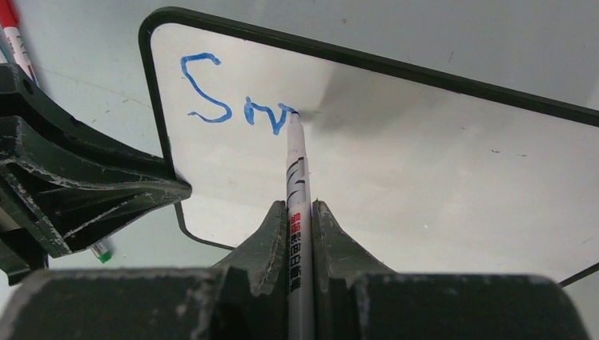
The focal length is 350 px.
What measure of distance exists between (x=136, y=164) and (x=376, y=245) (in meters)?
0.18

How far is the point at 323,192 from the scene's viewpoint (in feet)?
0.74

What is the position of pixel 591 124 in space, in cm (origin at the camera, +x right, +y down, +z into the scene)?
(13.4, -2.1, 15.5)

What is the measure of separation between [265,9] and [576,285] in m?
0.40

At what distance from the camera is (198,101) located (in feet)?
0.61

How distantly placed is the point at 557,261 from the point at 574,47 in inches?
8.63

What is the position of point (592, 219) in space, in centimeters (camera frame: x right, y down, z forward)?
(17.1, 2.9, 19.7)

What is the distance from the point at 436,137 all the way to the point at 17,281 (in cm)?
23.8

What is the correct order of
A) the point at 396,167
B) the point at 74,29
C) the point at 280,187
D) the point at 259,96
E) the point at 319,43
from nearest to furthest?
the point at 319,43
the point at 259,96
the point at 396,167
the point at 280,187
the point at 74,29

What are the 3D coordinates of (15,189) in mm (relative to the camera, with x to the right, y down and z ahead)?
(-125, 9, 151)

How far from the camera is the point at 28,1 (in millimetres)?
313

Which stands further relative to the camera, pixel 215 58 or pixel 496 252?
pixel 496 252

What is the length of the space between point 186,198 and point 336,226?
0.565 ft

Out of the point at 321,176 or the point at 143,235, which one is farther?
the point at 143,235

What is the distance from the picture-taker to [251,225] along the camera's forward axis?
0.27 metres

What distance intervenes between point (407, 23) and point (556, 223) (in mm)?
211

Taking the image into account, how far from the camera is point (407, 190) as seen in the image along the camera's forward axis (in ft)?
0.69

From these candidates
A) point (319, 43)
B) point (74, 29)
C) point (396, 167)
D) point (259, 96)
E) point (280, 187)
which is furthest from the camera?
point (74, 29)

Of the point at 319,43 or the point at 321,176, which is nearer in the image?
the point at 319,43

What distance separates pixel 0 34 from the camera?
1.019 ft

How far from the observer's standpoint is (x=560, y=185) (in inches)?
7.24

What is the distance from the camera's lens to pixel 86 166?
0.600 ft

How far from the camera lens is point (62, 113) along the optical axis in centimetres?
18.6
